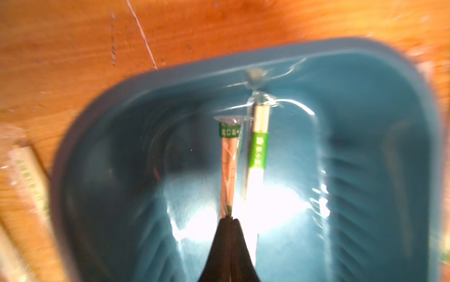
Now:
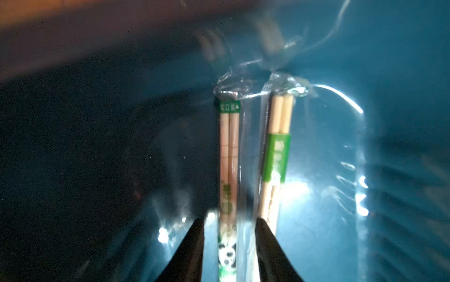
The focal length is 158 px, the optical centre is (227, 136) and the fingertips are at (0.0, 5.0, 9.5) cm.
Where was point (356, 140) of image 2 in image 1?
[315, 139]
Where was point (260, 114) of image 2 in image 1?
[247, 119]
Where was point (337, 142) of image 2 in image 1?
[302, 141]
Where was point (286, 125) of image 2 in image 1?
[265, 126]
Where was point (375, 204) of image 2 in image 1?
[331, 188]
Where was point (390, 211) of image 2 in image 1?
[340, 191]
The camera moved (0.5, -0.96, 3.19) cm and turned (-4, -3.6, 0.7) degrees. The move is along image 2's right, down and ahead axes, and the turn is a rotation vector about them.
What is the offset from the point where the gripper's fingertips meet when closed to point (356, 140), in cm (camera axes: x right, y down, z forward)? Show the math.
Match in image 1: (315, 139)
Lens distortion: small
Corrected for the turn = (315, 139) rotated by (4, 3.6, -0.7) degrees = (329, 127)
Shift in x = 329 - 356 = -27 px
Pixels from centre = 329 - 227 = 102 px
Depth = (focal length * move right - pixels from centre * move ahead) / shift = (158 * 0.5 - 102 * 3.19) / (-27) = (79 - 325.38) / (-27) = -246.38 / (-27) = 9.1 cm
Right of the camera = (x - centre x) * depth / focal length = (356 - 227) * 9.1 / 158 = 7.4 cm
Down from the camera = (y - centre y) * depth / focal length = (140 - 136) * 9.1 / 158 = 0.2 cm
From the fingertips = (right, down, depth) - fingertips = (7.4, 0.2, 9.1) - (0.0, 5.0, 9.5) = (7.4, -4.8, -0.4) cm
Between the fingers? no
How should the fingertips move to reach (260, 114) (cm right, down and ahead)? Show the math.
Match in image 1: (247, 119)
Lens distortion: small
Corrected for the turn = (247, 119) rotated by (4, 3.6, -0.7) degrees = (257, 107)
Shift in y = 107 - 114 = -7 px, too small to triangulate
Depth by eye ~ 8.2 cm
Right of the camera = (x - centre x) * depth / focal length = (260 - 227) * 8.2 / 158 = 1.7 cm
Down from the camera = (y - centre y) * depth / focal length = (114 - 136) * 8.2 / 158 = -1.1 cm
From the fingertips = (right, down, depth) - fingertips = (1.7, -1.1, 8.2) - (0.0, 5.0, 9.5) = (1.7, -6.1, -1.3) cm
Between the fingers? no
